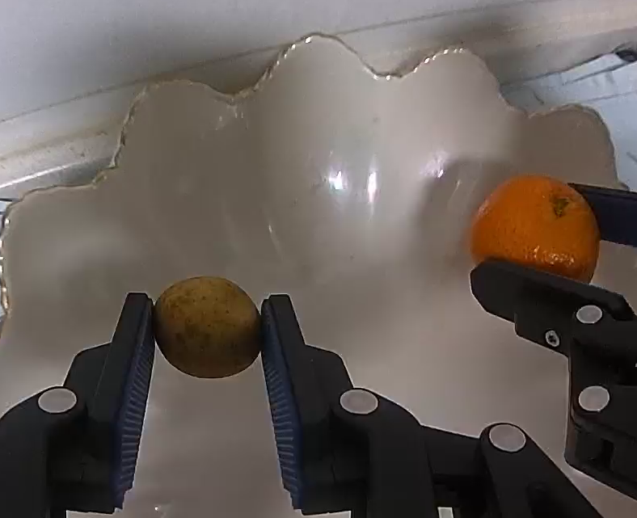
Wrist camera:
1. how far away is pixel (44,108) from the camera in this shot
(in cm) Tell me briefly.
The z-distance from the camera to pixel (44,108) is 15.4 cm.
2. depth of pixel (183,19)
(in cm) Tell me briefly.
The range from the camera to pixel (183,19) is 15.0 cm.
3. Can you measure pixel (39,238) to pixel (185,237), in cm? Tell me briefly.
Taking depth into account, pixel (39,238) and pixel (185,237) are 5.4 cm apart.
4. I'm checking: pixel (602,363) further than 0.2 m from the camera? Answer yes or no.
No.
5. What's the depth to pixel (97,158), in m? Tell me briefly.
The distance between the lens and pixel (97,158) is 0.178 m.
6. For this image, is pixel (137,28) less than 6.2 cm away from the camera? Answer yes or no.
No.
